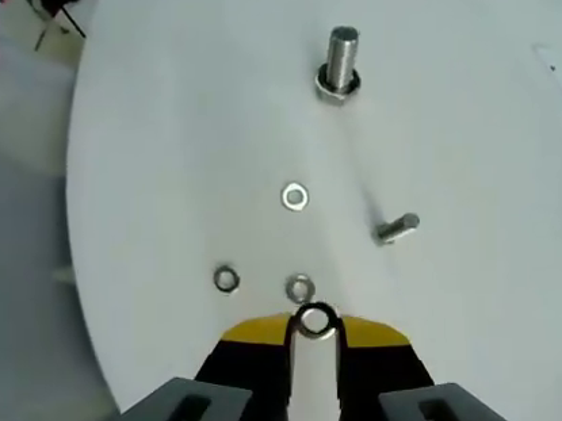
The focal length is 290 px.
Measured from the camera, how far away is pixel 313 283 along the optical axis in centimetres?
19.0

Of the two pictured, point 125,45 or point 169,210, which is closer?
point 169,210

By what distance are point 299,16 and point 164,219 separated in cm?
23.1

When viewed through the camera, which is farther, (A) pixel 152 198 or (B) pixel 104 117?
(B) pixel 104 117

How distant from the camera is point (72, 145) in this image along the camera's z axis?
0.769 feet

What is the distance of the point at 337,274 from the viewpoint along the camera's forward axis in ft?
0.62

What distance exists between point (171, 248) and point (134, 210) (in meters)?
0.05

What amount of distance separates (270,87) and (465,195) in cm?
18.2

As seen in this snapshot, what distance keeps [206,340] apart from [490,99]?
1.060 feet

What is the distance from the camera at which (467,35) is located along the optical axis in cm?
22.6

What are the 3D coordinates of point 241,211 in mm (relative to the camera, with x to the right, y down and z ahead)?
(-28, 1, 204)

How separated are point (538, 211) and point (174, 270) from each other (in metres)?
0.31

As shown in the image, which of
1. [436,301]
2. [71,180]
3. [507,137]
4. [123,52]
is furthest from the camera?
[123,52]

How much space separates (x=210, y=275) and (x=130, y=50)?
0.26 meters

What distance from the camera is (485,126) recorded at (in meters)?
0.20

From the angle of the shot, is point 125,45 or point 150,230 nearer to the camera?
point 150,230

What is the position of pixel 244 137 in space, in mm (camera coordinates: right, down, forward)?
(-29, -56, 217)

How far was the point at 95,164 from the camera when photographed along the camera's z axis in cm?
22.6

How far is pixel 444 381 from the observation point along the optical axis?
163 millimetres

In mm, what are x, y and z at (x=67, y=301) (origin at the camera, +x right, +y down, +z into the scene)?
(-201, 87, 205)

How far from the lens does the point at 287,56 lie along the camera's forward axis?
0.760 ft

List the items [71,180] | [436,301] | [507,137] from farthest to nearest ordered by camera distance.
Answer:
1. [71,180]
2. [507,137]
3. [436,301]

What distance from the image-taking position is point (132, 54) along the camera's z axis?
253 mm
